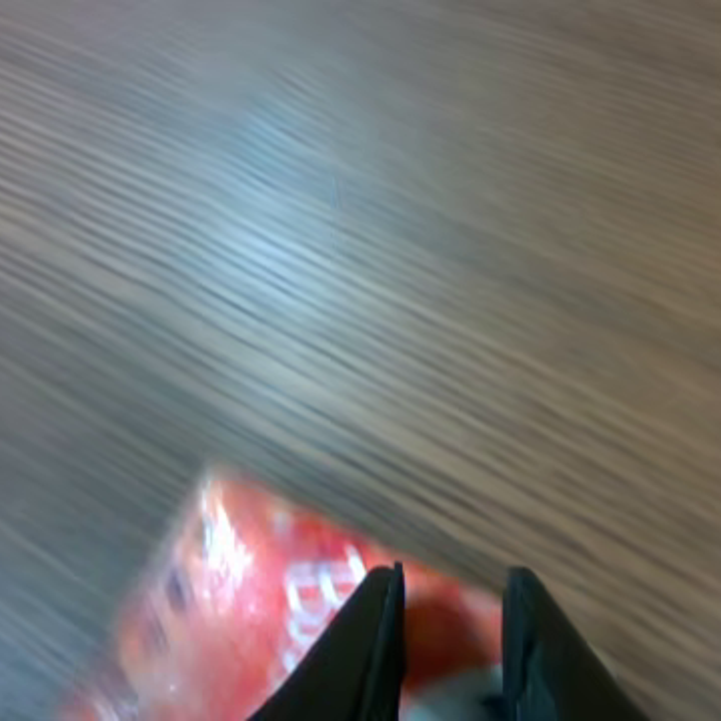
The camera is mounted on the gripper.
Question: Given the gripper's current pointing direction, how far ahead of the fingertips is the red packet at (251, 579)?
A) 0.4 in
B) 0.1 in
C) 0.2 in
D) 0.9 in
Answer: D

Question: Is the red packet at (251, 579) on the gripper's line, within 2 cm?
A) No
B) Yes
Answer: A

